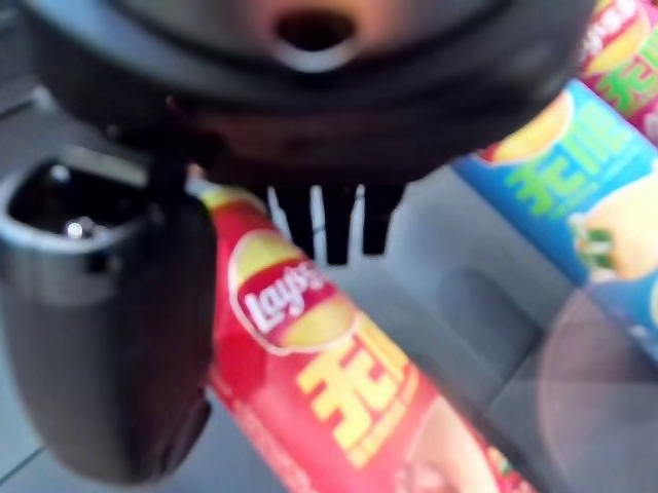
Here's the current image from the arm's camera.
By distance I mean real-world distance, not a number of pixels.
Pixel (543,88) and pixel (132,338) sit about 8.7 centimeters from each other.
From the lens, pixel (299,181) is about 7.4 centimeters away.
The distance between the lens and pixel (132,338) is 6.3 centimeters.
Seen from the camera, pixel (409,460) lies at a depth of 8.1 centimeters.
